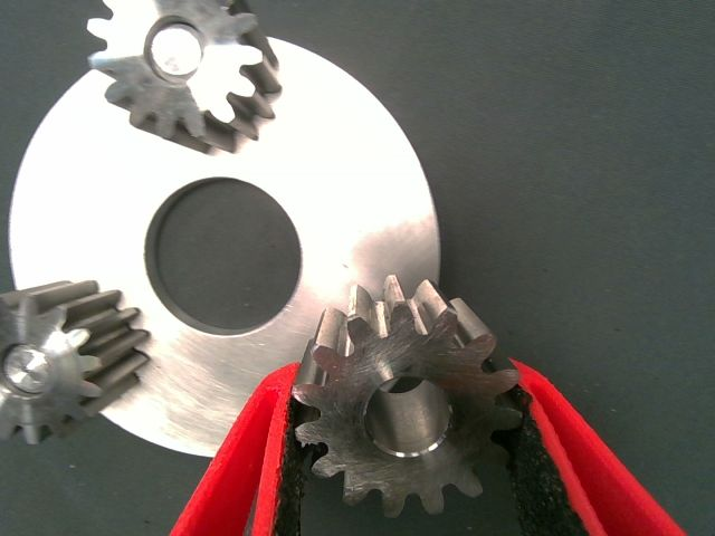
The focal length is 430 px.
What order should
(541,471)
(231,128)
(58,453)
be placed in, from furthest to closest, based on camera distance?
1. (58,453)
2. (231,128)
3. (541,471)

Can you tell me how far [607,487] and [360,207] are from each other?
0.309 ft

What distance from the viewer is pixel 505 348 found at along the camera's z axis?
0.145 metres

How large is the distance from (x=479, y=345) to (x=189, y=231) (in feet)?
0.343

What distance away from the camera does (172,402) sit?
14.3 centimetres

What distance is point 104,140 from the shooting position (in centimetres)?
13.1

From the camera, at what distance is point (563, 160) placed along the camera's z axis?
13.7cm

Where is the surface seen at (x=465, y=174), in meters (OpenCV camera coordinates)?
(0.033, -0.032, 0.137)

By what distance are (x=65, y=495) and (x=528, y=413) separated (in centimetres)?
16.7

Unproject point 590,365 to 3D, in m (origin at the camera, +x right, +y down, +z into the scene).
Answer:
(0.079, 0.031, 0.147)

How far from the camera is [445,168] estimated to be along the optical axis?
0.447 ft

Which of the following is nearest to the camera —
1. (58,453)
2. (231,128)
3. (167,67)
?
(167,67)

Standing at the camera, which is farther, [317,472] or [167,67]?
[167,67]

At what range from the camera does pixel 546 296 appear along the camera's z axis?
143 millimetres

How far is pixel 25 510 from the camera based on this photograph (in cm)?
15.5

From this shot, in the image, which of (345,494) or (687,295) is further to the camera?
(687,295)

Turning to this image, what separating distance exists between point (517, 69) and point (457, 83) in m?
0.019

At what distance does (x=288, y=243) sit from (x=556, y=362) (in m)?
0.099

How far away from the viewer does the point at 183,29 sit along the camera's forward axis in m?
0.102

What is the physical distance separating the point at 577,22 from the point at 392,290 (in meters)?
0.111

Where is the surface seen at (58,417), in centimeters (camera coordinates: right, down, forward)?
(-8.2, 3.8, 11.5)

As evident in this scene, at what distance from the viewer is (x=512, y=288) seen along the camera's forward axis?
142 millimetres
